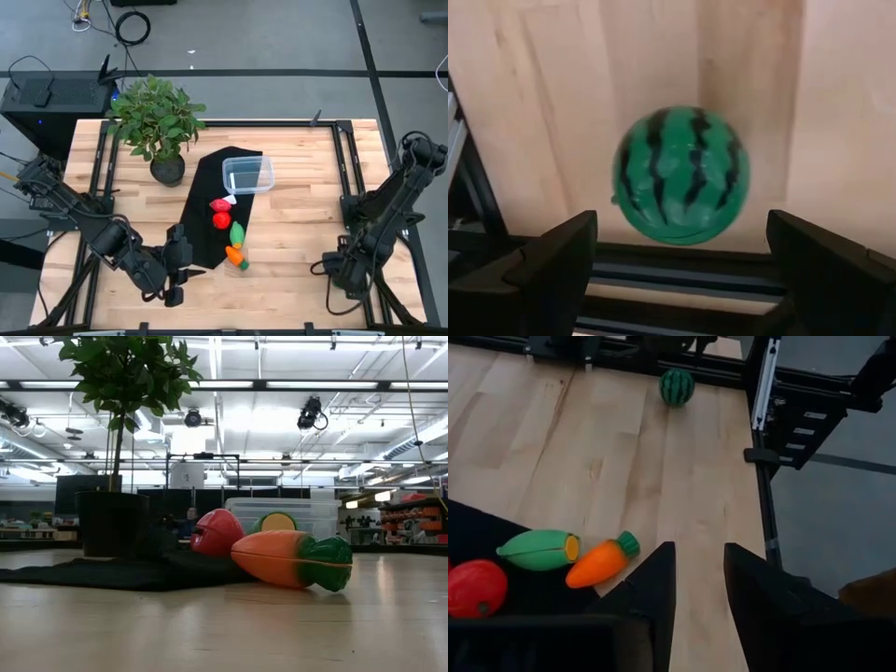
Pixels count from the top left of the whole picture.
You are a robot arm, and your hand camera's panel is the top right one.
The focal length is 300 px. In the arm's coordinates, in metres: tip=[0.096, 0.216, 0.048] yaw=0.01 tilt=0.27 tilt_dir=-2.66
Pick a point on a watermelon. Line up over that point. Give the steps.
Watermelon: at (680, 175)
Going straight down, the gripper lands at: (687, 221)
Error right in the image: about -0.004 m
Error up in the image: about 0.016 m
Image right, in the arm's axes = (cos(yaw), sin(yaw)) = (cos(0.01), sin(0.01)) = (1.000, 0.010)
Image up, in the arm's axes = (-sin(yaw), cos(yaw)) = (-0.010, 1.000)
Move = error right * image right + error up * image up = -0.004 * (1.000, 0.010) + 0.016 * (-0.010, 1.000) = (-0.004, 0.016) m
Goal = tip + move = (0.096, 0.216) + (-0.004, 0.016) = (0.092, 0.232) m
Distance to move = sqrt((-0.004)^2 + 0.016^2) = 0.016 m
Lined up before moving (within 0.02 m)? 0.016 < 0.02, so yes
